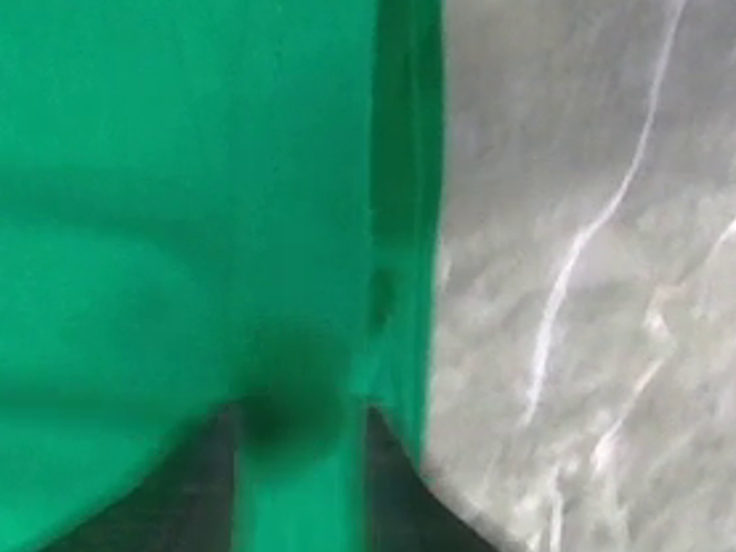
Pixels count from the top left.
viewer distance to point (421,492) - 10.8 centimetres
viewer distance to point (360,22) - 18.1 centimetres
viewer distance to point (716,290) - 23.6 centimetres
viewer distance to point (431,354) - 22.5 centimetres
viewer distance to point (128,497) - 10.5 centimetres
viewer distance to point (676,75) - 21.4 centimetres
